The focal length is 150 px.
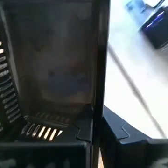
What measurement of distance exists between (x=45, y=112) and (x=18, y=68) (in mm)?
65

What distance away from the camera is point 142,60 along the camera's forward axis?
2269 mm

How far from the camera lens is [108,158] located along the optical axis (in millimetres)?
74

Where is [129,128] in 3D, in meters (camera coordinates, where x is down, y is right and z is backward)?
(0.020, 0.021, -0.070)

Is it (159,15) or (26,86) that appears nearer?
(26,86)

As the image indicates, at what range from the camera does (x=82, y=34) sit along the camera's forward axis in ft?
0.47

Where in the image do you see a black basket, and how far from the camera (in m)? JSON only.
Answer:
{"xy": [45, 70], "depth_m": 0.170}

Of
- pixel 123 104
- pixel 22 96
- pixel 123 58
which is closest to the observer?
pixel 22 96

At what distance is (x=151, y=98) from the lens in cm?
196.1

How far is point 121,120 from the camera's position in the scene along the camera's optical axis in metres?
0.08

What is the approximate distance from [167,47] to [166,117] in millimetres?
1394

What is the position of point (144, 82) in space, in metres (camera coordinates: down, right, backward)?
(-0.016, 0.812, -2.046)

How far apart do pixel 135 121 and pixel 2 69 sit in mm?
1662

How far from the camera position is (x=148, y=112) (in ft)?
5.93

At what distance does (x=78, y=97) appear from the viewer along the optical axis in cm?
17.5

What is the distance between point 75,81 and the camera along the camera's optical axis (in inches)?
6.53

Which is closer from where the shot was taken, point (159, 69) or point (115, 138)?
point (115, 138)

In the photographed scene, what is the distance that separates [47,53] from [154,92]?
2130 millimetres
